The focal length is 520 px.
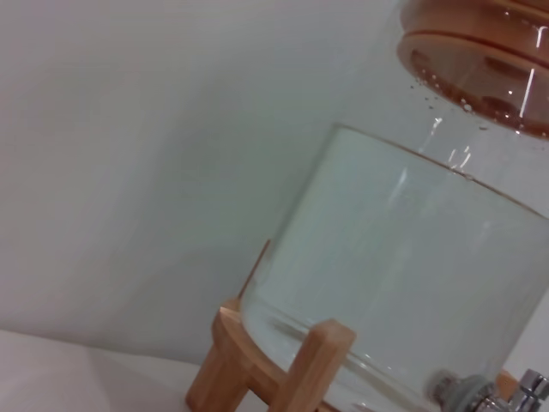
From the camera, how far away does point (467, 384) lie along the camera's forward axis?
257mm

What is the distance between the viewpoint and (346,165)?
27.2 cm

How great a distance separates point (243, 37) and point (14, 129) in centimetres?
17.5

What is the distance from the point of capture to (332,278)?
0.885 feet

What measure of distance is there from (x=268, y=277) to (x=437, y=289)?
0.091 meters

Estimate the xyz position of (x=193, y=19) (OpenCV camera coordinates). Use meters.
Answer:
(-0.055, -0.137, 0.379)

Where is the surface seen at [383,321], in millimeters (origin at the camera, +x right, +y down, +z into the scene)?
(57, 57, 263)

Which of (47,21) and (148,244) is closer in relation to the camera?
(47,21)

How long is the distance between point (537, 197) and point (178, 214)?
0.869 feet

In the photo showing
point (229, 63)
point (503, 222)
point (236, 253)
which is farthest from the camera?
point (236, 253)

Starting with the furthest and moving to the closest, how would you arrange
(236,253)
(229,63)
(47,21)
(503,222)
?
(236,253)
(229,63)
(47,21)
(503,222)

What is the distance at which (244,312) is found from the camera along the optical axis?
302 millimetres

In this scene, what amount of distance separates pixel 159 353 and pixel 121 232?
11.7 centimetres

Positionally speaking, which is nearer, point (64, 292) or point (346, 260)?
point (346, 260)

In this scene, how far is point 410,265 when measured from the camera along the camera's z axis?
10.09 inches

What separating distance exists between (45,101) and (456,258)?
28.2 centimetres

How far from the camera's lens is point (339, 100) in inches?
17.49

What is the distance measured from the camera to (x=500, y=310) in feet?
0.851

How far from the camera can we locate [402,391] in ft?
0.885

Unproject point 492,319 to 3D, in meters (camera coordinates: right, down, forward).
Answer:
(0.110, 0.055, 0.261)

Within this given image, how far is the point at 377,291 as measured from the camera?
26.2 cm

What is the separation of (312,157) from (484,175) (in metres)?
0.217

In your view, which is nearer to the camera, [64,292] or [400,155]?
[400,155]
